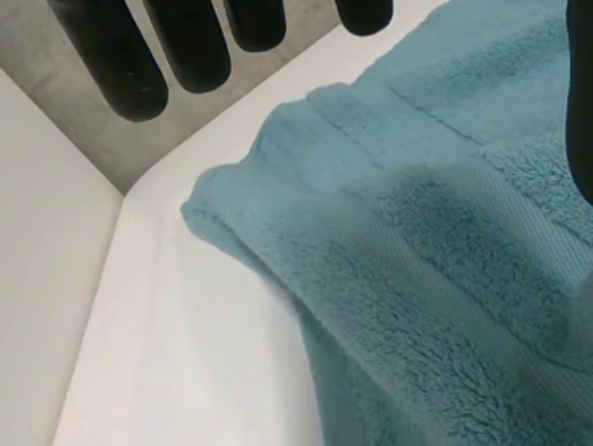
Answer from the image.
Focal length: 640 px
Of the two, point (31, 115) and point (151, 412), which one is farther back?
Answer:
My answer is point (31, 115).
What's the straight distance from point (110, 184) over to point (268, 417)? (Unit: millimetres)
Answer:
~494 mm
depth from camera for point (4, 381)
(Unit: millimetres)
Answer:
374 mm or so.
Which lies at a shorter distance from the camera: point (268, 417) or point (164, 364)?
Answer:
Point (268, 417) is the nearer one.
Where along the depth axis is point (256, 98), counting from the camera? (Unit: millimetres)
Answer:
Point (256, 98) sits about 651 mm away.
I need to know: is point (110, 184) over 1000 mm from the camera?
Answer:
no
